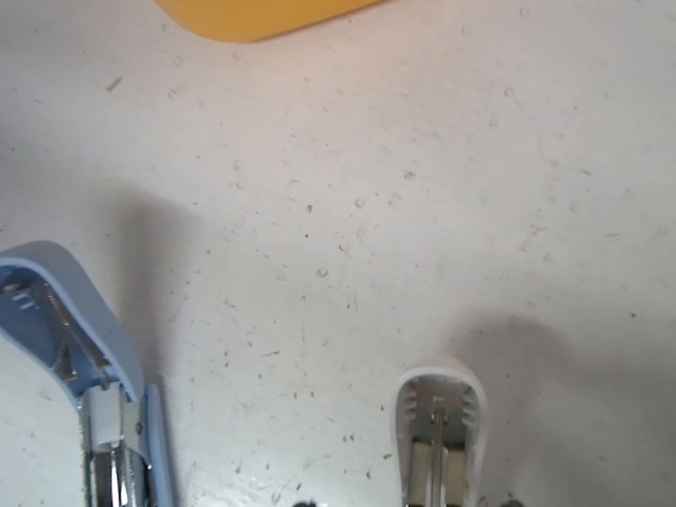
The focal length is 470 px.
Input: The white stapler at column 436, row 482 is how far from the spot at column 283, row 348? Use centimetres. No need to be exact. Say it as you would aloud.
Output: seven centimetres
Input: In this picture, how far from the camera is the white stapler at column 436, row 482? Use centimetres. No need to be exact. Say it as you would aloud.
Output: fourteen centimetres
Input: For this image, determine the depth of the spot at column 374, row 464. Use centimetres. No need to be exact. Say it as you would aloud.
Output: sixteen centimetres
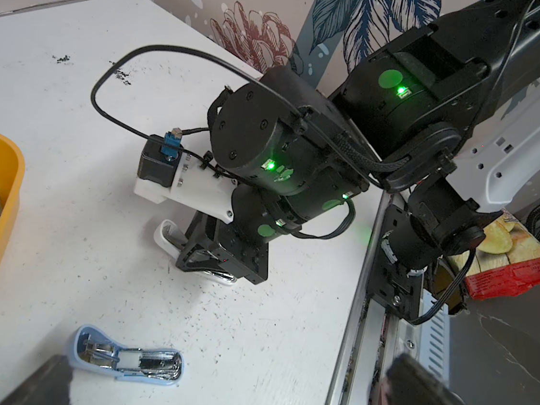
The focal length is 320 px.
Input: The spot at column 200, row 171 is how far from the light blue stapler at column 125, row 362? Use centimetres. No need to be exact. Say it as you would aloud.
Output: seventeen centimetres
Input: In this picture, how far from the camera is the light blue stapler at column 125, row 362? Use centimetres. No need to be exact. Say it as you would aloud.
Output: twenty-seven centimetres
Input: For this image, determine the depth of the small white stapler at column 168, row 245. Use centimetres. No need to be exact. Say it as you would aloud.
Output: thirty-five centimetres
